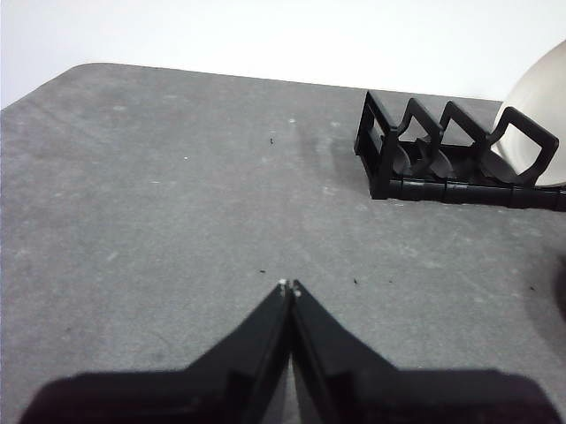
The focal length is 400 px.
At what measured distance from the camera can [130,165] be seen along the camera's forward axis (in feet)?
1.373

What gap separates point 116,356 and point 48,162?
0.257 m

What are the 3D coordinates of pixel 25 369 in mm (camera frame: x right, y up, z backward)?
(-148, -88, -225)

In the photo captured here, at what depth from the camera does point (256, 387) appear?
0.076 meters

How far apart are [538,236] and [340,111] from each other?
1.114 ft

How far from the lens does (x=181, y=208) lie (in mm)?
365

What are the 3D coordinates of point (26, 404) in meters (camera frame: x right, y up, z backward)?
(-0.138, -0.100, -0.209)

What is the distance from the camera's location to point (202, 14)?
2.190 ft

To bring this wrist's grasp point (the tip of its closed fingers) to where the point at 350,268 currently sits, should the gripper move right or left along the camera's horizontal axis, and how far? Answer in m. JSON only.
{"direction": "right", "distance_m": 0.049}

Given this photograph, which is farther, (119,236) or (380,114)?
(380,114)

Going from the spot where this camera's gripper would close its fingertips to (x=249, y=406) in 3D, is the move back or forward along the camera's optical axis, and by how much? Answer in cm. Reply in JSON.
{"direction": "back", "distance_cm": 6.2}

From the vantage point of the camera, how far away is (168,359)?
23.9 cm

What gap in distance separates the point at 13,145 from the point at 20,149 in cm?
1.6

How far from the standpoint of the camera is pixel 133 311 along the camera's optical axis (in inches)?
10.46

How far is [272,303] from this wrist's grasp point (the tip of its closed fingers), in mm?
22

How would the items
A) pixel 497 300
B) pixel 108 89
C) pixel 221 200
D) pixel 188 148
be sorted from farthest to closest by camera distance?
pixel 108 89, pixel 188 148, pixel 221 200, pixel 497 300

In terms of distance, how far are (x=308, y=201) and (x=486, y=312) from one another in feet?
0.599

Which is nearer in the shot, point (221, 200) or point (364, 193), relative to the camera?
point (221, 200)

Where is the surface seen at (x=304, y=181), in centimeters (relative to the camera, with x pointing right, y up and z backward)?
(1.6, 3.3, -43.1)

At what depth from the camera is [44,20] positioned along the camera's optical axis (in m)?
0.661

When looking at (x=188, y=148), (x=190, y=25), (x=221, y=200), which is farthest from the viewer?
(x=190, y=25)

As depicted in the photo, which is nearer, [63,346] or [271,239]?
[63,346]

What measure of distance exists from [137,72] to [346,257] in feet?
1.749

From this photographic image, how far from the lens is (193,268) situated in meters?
0.303

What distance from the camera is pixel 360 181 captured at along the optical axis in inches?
17.48

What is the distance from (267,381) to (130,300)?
0.213 m

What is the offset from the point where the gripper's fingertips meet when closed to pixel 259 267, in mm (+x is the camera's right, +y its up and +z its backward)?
(-23, -16, -179)
